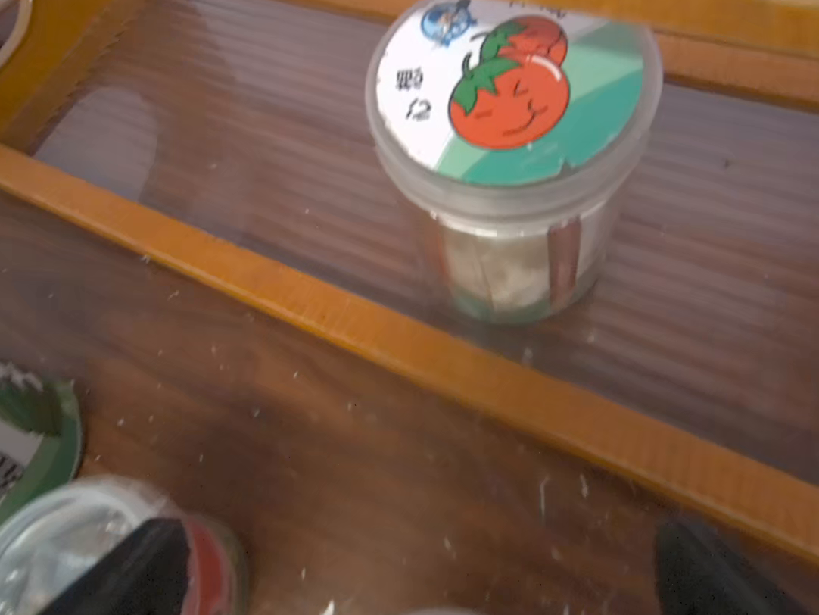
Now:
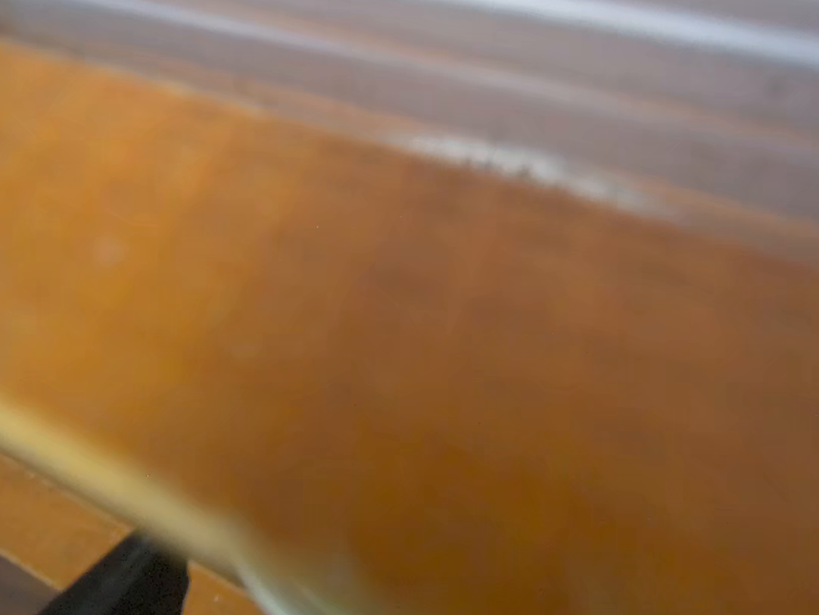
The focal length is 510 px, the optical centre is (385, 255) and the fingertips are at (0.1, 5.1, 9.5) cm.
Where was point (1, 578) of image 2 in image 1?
[203, 313]
